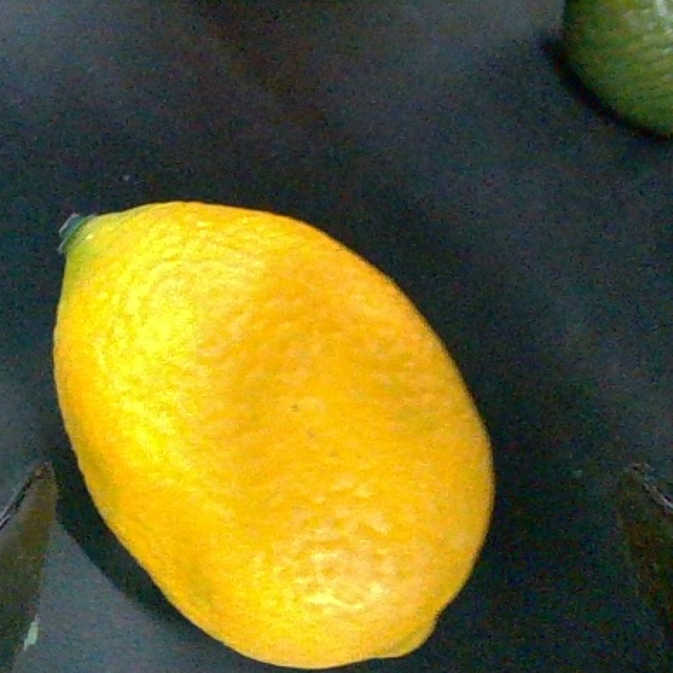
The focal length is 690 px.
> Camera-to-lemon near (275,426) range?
93 millimetres.
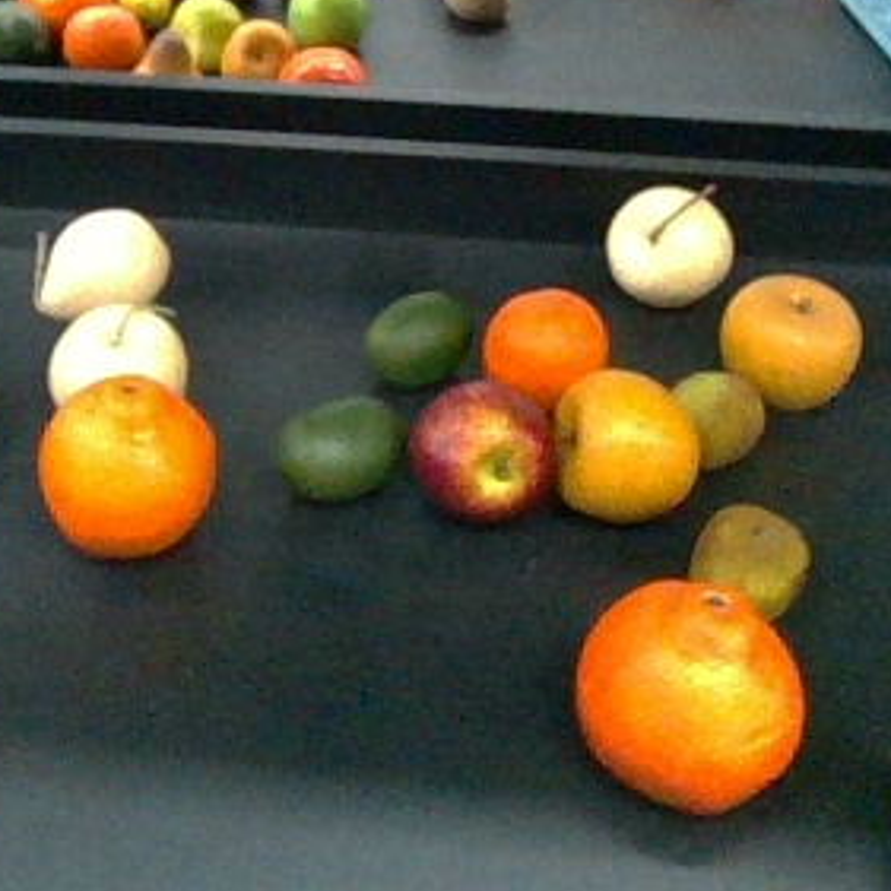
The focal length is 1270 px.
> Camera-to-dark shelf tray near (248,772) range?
579 millimetres.
